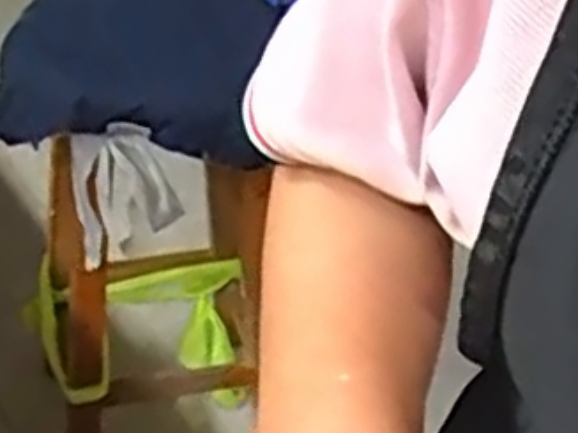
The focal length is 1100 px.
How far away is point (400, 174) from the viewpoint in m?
0.357

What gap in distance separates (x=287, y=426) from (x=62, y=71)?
0.808 m

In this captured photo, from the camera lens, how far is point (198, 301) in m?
1.471

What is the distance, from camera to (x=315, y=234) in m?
0.368

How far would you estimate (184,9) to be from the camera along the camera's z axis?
110.2cm

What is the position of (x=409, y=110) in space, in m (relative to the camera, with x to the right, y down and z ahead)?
(0.035, -0.031, 0.323)

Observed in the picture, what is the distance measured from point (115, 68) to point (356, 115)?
75.3 centimetres

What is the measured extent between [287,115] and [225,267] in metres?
1.106

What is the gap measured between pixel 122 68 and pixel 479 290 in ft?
2.777

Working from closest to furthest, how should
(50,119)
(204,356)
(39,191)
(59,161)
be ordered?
(50,119), (59,161), (204,356), (39,191)

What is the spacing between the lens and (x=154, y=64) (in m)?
1.060

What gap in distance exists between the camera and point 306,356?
32.0 centimetres

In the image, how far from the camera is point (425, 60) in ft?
1.035

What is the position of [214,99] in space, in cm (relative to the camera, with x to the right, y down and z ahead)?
(-7.1, -11.1, 104.3)

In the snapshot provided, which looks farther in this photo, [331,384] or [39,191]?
[39,191]

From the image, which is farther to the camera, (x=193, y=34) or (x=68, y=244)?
(x=68, y=244)

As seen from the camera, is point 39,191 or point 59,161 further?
point 39,191

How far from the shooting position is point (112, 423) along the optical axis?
4.602ft

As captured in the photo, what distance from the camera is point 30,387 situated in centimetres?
153.6

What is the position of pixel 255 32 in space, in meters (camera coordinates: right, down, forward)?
(-0.034, -0.185, 1.107)

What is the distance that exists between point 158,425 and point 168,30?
0.583 meters

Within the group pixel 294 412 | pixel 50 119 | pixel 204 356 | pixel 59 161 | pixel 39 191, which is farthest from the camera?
pixel 39 191

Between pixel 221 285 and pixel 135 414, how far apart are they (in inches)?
8.09
